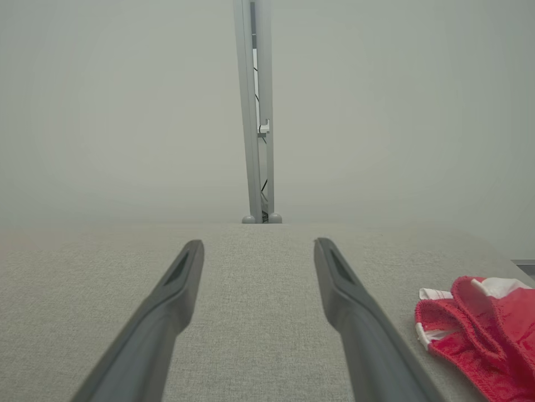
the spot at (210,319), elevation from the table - 0.0 inches
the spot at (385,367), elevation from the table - 6.6 inches
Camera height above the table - 8.8 inches
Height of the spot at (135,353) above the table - 6.7 inches
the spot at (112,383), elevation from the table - 6.8 inches
